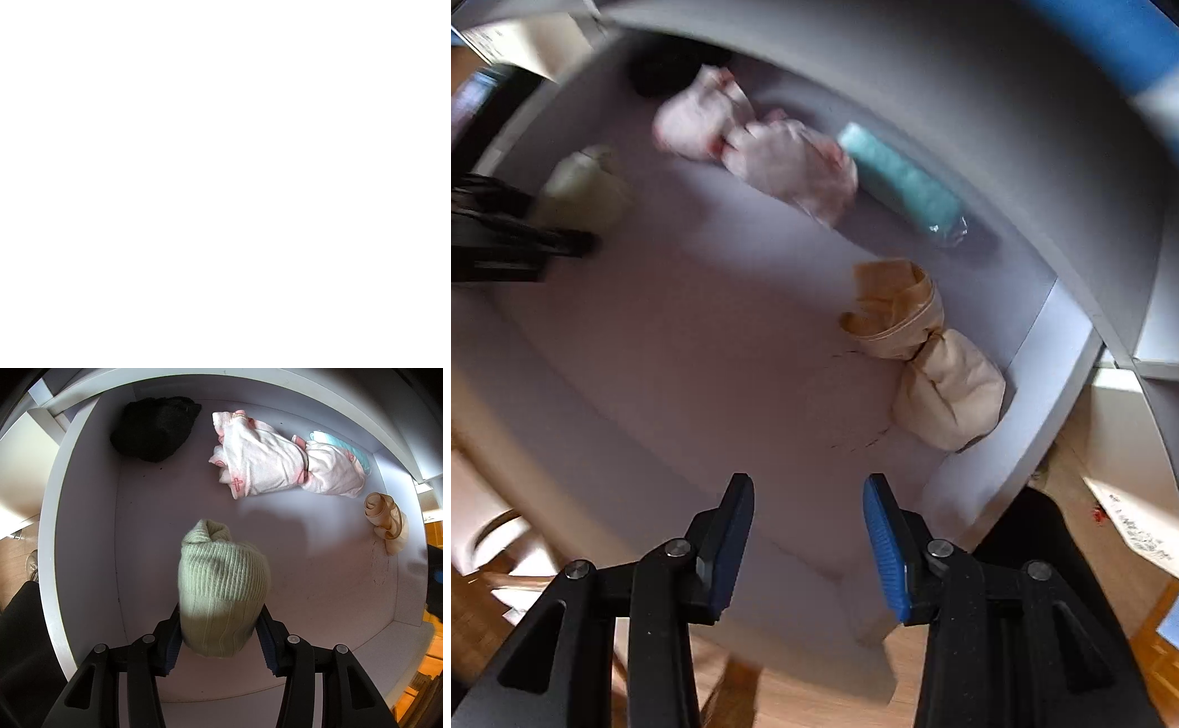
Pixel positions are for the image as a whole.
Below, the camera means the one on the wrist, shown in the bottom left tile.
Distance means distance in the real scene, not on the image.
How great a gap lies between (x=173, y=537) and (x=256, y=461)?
97mm

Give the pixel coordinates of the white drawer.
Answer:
(83, 539)

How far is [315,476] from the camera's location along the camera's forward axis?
5.01 inches

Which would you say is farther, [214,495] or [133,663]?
[214,495]

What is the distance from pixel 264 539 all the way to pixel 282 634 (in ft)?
0.31

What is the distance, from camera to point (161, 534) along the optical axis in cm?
14.5

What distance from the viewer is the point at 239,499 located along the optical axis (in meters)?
0.15

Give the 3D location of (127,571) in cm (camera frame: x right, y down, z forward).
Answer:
(-8.5, 1.1, 14.2)

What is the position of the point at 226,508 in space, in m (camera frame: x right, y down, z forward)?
(0.006, -0.047, 0.150)

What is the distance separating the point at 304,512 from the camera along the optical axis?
0.514 ft

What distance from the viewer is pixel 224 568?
77mm

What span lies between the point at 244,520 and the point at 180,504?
2.38 inches

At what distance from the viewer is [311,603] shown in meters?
0.15

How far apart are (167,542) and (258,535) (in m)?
0.08

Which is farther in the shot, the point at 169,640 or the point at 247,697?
the point at 247,697

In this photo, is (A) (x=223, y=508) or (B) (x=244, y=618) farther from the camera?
(A) (x=223, y=508)

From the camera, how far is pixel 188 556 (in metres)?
0.08

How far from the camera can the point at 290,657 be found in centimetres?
6.1
